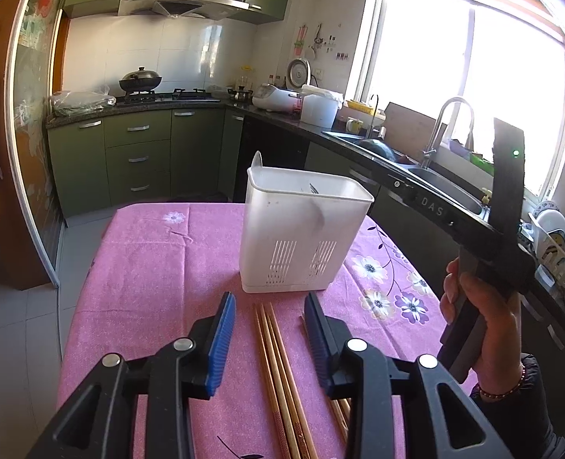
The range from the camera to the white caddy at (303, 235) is 27.0 centimeters.
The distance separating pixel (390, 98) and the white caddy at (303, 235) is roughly 152.6 centimeters.
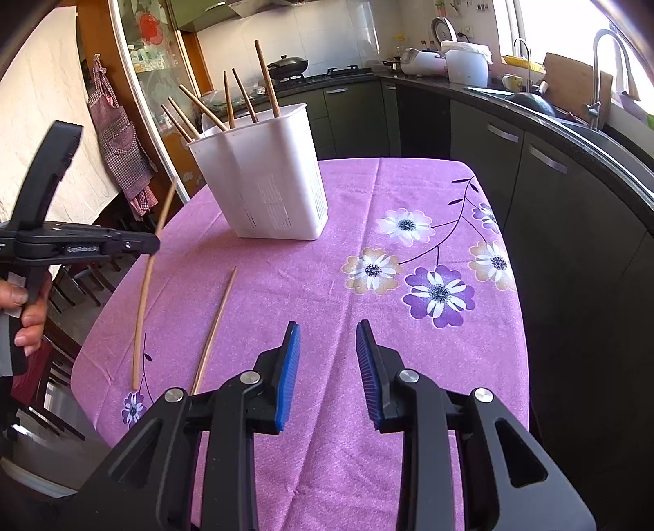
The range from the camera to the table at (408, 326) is 20.6 centimeters.
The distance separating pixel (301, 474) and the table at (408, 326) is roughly 15.0 centimeters.
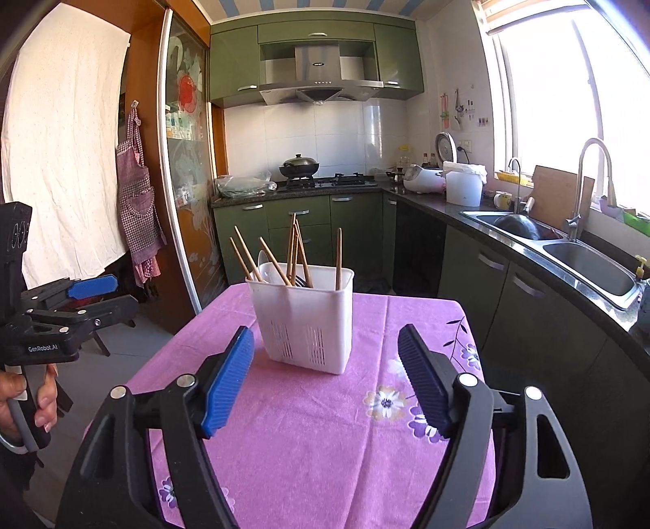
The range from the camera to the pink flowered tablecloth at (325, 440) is 26.2 centimeters.
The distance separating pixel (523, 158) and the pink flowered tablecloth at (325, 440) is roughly 166.2 centimeters.
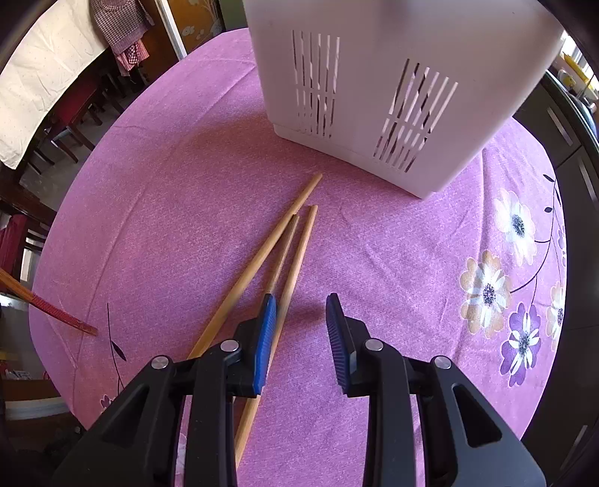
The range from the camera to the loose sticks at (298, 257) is 13.7 centimeters.
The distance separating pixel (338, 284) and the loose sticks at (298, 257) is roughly 2.8 centimeters.
